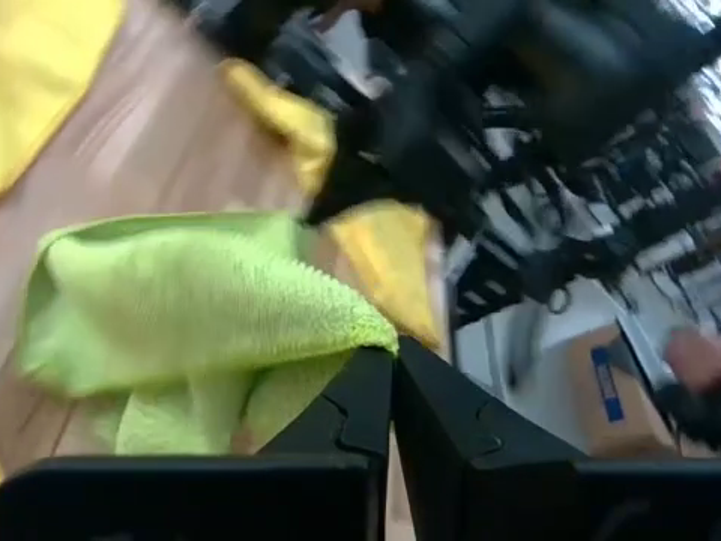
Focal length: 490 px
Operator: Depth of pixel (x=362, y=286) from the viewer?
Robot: It's roughly 20 in from the lens.
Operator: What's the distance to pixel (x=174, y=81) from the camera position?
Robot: Maybe 18 in.
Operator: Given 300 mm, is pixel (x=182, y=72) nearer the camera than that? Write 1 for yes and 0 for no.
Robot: 0
